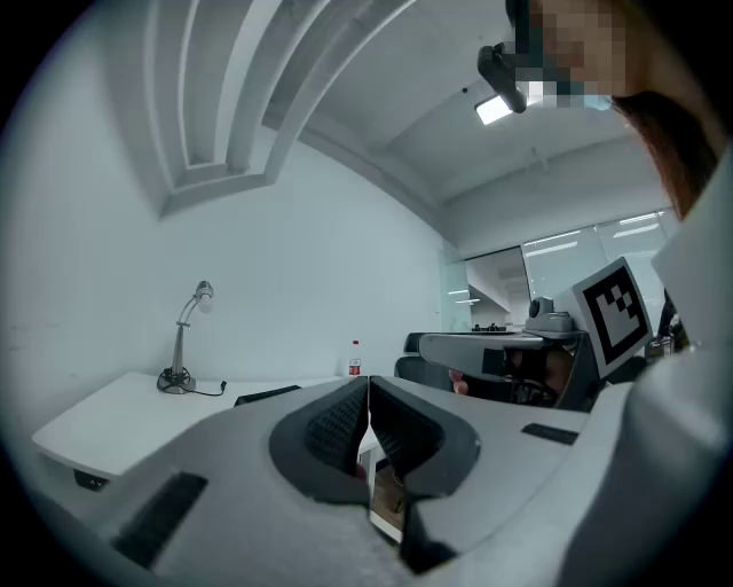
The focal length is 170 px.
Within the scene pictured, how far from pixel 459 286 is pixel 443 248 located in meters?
0.579

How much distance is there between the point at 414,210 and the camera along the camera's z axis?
220.7 centimetres

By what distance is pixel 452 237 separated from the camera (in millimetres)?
2694

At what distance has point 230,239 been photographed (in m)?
0.724

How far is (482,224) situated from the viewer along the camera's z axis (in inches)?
93.27

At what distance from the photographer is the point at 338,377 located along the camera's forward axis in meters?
0.973

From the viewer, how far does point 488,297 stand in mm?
3865

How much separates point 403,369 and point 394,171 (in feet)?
7.752

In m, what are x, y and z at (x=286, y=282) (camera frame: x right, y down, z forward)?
(-0.437, -0.054, 0.890)

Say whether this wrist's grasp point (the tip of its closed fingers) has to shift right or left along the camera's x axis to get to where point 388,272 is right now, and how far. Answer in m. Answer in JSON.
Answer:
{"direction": "right", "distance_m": 0.170}

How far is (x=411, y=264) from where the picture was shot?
1.656m

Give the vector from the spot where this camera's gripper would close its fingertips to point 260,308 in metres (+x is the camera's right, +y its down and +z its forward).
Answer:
(-0.542, 0.029, 0.675)

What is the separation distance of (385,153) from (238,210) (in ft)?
6.910

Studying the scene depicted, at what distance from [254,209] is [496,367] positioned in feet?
3.734

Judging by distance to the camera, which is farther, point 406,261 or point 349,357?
point 406,261

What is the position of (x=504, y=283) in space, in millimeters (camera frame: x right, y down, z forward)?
(3460, -224, 3703)

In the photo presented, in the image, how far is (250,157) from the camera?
2.365ft

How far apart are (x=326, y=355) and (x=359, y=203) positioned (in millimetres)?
1175

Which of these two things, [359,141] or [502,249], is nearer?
[359,141]

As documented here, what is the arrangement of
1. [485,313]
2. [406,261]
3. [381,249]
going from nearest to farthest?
1. [381,249]
2. [406,261]
3. [485,313]

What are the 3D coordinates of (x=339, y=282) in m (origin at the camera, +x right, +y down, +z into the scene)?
(-0.179, -0.065, 1.104)

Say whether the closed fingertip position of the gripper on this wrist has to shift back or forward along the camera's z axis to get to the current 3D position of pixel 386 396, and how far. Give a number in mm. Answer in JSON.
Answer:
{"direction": "back", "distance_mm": 24}

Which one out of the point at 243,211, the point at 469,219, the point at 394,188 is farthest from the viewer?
the point at 469,219

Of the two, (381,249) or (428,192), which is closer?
(381,249)

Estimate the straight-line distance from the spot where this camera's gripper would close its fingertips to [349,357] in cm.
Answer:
103.3

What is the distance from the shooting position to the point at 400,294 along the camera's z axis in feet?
4.849

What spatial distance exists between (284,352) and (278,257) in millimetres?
511
